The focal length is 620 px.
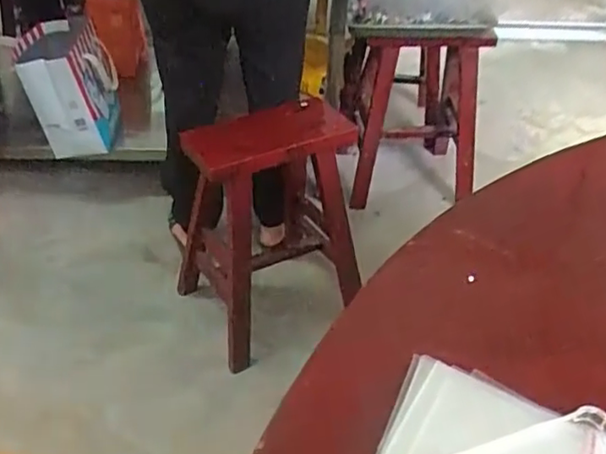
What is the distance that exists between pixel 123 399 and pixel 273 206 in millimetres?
577

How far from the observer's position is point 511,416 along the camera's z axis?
1.217ft

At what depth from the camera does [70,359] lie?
141.6 centimetres

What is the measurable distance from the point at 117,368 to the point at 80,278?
0.49 meters

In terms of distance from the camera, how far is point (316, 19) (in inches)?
90.49

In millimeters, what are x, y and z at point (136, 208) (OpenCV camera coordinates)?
(-511, -56, 1867)

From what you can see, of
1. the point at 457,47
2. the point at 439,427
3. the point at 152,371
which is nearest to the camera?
the point at 439,427

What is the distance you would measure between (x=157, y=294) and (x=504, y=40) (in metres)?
1.66

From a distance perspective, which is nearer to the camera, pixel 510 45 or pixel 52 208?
pixel 52 208

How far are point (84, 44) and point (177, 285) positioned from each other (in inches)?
27.19

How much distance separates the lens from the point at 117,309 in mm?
1668

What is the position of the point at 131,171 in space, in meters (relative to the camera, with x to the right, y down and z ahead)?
(-0.543, -0.175, 1.925)

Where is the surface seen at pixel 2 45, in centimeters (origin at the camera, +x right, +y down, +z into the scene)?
(-83.5, -50.5, 167.3)

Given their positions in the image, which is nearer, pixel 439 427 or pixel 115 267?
pixel 439 427

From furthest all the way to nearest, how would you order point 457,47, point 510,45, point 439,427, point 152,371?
1. point 510,45
2. point 457,47
3. point 152,371
4. point 439,427

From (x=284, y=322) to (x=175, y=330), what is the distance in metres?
0.29

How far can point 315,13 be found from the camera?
2.23m

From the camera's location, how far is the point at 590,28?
2480 millimetres

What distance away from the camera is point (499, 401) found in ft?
1.24

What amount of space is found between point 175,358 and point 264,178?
0.50 m

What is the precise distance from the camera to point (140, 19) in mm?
2041

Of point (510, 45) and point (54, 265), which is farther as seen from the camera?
point (510, 45)

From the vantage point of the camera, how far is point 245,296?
150.9cm
